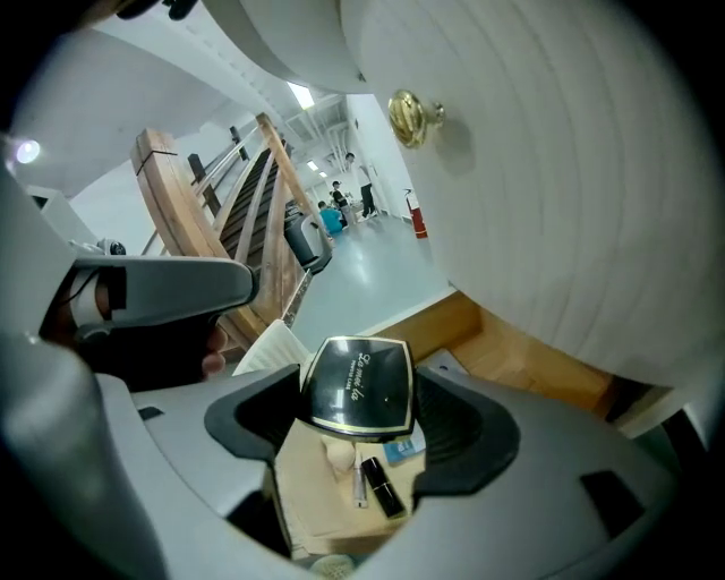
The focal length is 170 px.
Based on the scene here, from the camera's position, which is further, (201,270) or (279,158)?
(279,158)

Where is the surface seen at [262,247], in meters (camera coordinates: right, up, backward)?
(-0.743, 0.302, -1.174)

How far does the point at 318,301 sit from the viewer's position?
1.301 meters

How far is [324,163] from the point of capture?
347.1 cm

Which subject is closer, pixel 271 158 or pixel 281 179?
pixel 271 158

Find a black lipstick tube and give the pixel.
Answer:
(383, 489)

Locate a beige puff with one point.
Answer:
(338, 453)

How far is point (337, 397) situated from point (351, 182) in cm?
443.0

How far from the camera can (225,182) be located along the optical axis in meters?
2.321

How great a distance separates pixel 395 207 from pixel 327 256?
126.3cm

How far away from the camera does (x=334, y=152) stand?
131.52 inches

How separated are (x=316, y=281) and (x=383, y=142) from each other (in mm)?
1649

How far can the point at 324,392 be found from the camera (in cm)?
8.0

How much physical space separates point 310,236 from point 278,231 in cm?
40.0

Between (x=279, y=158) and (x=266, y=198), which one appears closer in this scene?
(x=266, y=198)

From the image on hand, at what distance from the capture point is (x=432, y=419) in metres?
0.067

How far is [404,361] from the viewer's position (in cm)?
8.8

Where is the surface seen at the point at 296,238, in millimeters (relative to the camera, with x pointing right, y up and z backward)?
(-647, 491, -1623)

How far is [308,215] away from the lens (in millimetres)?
1817
